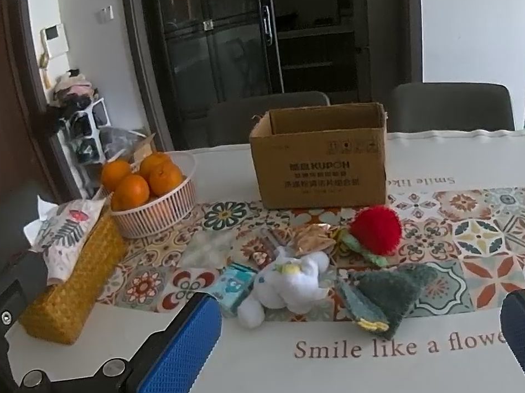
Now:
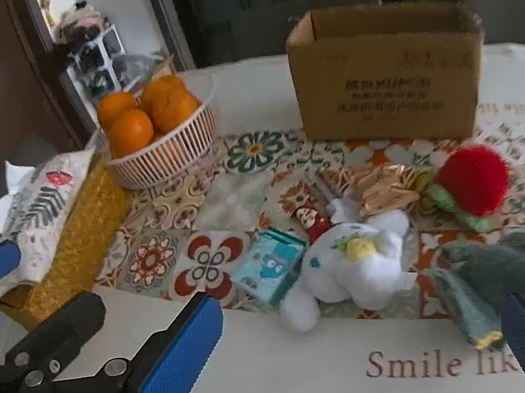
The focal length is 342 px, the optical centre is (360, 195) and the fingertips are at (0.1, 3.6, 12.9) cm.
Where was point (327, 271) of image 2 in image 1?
[268, 285]
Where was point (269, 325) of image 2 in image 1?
[229, 324]
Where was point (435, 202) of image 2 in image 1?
[346, 245]
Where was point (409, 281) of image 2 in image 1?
[323, 293]
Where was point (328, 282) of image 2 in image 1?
[269, 292]
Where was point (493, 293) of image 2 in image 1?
[381, 299]
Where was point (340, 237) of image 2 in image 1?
[278, 264]
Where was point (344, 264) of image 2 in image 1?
[279, 278]
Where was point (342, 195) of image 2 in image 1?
[286, 245]
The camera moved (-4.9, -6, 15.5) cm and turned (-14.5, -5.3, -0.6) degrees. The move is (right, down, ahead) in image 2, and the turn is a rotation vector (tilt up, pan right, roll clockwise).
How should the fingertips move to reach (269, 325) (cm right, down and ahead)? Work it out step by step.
Match in image 1: (229, 324)
Lens distortion: too large to triangulate
Estimated depth ~ 30.2 cm
Right of the camera ~ -8.7 cm
Down from the camera ~ 12.4 cm
From the fingertips = (right, down, depth) - fingertips = (-8.7, 12.4, 30.2) - (0.1, 3.6, 12.9) = (-8.8, 8.8, 17.3) cm
Would the fingertips close on that exact spot? no
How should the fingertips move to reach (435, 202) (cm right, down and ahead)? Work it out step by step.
Match in image 1: (346, 245)
Lens distortion: small
With the camera's turn undone = (346, 245) rotated by (14.5, 5.3, 0.6) degrees = (378, 158)
Disparity in x = 378 - 435 = -57 px
Pixels from centre = 378 - 360 = 18 px
Depth = (focal length * move right - pixels from centre * move ahead) / disparity = (342 * (-4.9) - 18 * 15.5) / (-57) = (-1675.8 - 279) / (-57) = -1954.8 / (-57) = 34.3 cm
Right of the camera ~ 7.7 cm
Down from the camera ~ 0.7 cm
From the fingertips = (right, down, depth) - fingertips = (7.7, 0.7, 34.3) - (0.1, 3.6, 12.9) = (7.6, -2.9, 21.4) cm
Would the fingertips close on that exact spot? no
